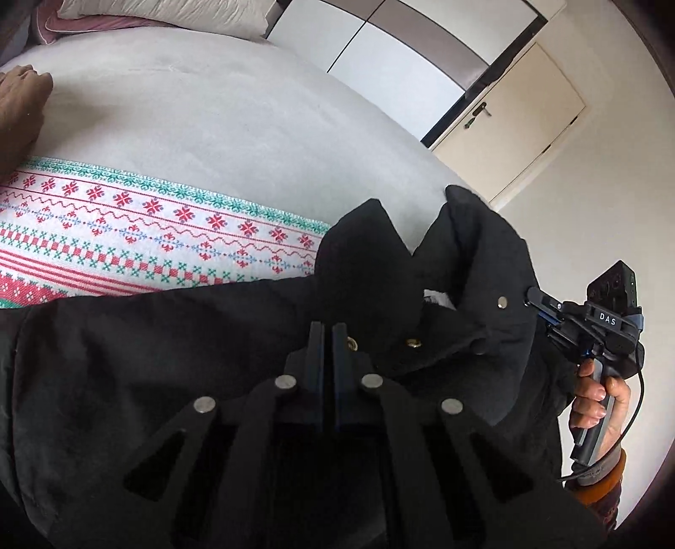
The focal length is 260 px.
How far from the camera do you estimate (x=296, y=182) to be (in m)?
0.29

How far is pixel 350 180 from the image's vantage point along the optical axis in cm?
36.9

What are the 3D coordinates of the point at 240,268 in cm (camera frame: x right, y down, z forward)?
(-6.5, 0.1, 18.6)

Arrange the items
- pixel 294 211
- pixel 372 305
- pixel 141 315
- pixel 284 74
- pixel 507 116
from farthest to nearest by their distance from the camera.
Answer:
pixel 507 116, pixel 284 74, pixel 294 211, pixel 372 305, pixel 141 315

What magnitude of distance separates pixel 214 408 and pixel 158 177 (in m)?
0.20

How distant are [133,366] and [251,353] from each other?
7.0cm

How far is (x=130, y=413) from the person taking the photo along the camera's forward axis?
0.08m

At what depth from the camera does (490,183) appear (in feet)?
6.65

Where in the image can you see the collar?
[463, 262]

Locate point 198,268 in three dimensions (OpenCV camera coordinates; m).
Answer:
(-0.090, 0.001, 0.165)

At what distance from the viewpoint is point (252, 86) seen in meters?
0.41

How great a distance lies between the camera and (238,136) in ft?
0.93

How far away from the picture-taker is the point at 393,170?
516 mm

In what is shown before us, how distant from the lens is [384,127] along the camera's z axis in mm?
756

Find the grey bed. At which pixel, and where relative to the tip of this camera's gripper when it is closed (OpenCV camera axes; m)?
(220, 126), offset (-0.136, -0.212, 0.145)

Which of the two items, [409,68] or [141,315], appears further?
[409,68]

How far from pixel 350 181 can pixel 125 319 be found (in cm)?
33.3

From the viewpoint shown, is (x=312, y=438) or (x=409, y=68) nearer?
(x=312, y=438)

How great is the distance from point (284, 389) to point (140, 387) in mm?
89

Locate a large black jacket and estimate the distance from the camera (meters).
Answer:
(169,362), 0.116 meters
